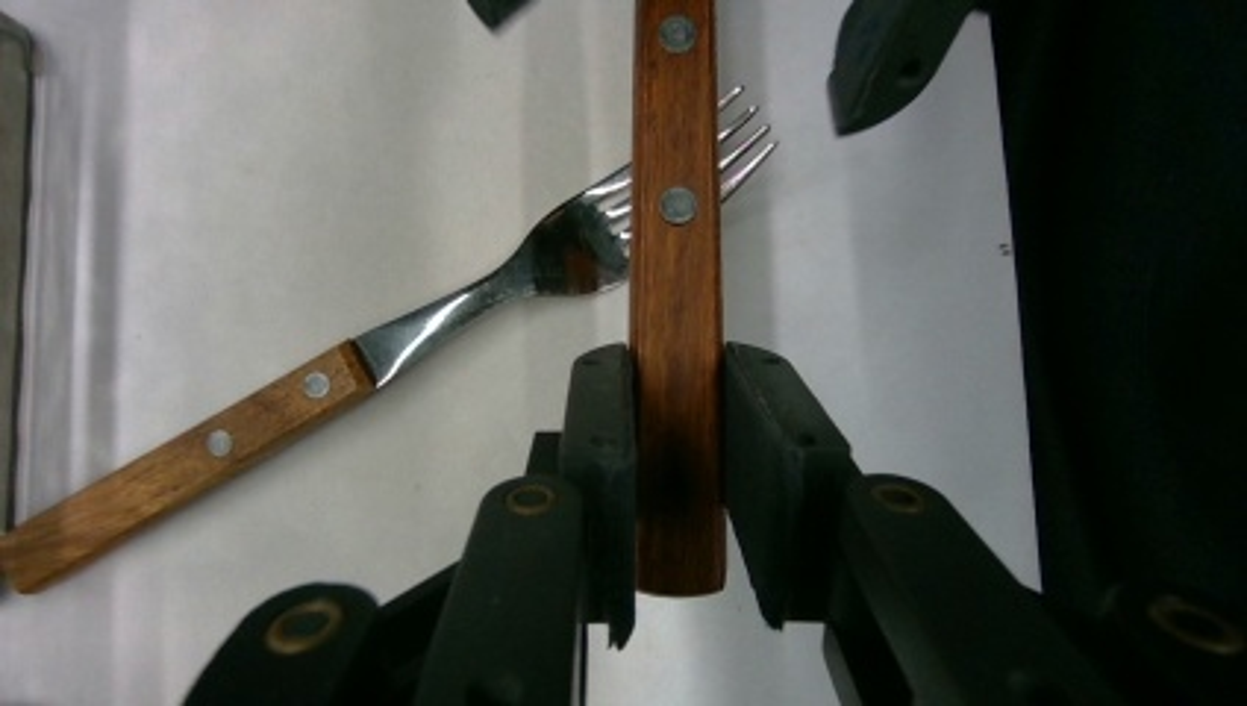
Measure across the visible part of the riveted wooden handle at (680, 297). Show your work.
Actual size ~ 1.2 cm
Edge pixels: (630, 299), (721, 297)
Size in pixels = sqrt((721 - 630)**2 + (299 - 297)**2) = 91 px
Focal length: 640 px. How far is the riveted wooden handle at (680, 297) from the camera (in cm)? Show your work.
Depth = focal length * actual size / size in pixels = 640 * 1.2 / 91 = 8.4 cm
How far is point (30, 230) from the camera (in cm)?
16.3
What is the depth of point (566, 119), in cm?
15.9
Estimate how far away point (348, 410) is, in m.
0.156
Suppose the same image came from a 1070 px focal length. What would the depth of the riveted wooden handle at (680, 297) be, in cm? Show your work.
Depth = focal length * actual size / size in pixels = 1070 * 1.2 / 91 = 14.1 cm
